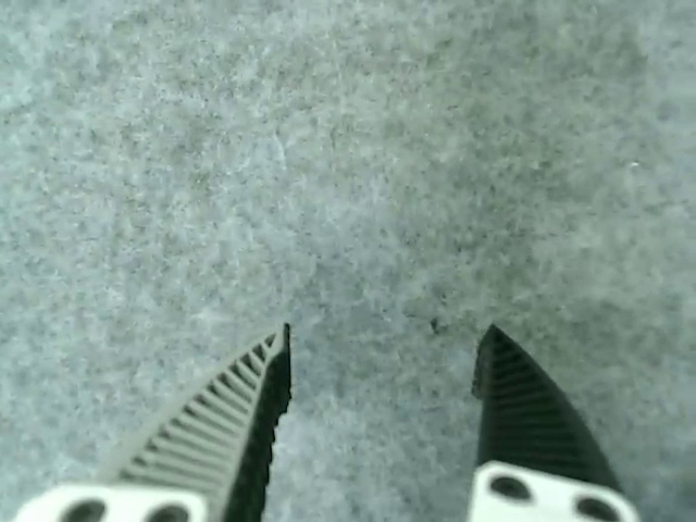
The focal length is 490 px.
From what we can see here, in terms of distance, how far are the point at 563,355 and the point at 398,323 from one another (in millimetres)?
48

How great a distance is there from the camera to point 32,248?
14.6 cm

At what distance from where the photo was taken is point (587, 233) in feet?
0.473

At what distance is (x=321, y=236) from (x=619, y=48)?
0.344 feet

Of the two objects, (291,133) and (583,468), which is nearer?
(583,468)

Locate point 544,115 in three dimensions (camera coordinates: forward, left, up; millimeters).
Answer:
(146, -58, 43)

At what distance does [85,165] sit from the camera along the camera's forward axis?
14.7 centimetres

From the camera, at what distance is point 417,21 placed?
0.487 ft

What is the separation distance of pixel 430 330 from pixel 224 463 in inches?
3.07

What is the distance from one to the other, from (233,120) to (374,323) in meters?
0.074

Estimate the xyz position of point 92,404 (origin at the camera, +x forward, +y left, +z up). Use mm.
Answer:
(144, 74, -42)

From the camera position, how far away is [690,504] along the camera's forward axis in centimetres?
14.0

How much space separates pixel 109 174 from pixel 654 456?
0.586ft

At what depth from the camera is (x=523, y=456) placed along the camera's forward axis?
0.271 feet

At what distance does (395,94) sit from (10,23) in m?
0.121

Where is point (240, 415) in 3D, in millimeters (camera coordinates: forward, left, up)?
(92, 20, -29)

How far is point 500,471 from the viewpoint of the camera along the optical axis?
76 millimetres

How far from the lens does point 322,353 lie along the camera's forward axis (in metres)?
0.144

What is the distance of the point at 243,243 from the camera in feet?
0.477

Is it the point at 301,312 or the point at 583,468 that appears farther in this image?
the point at 301,312
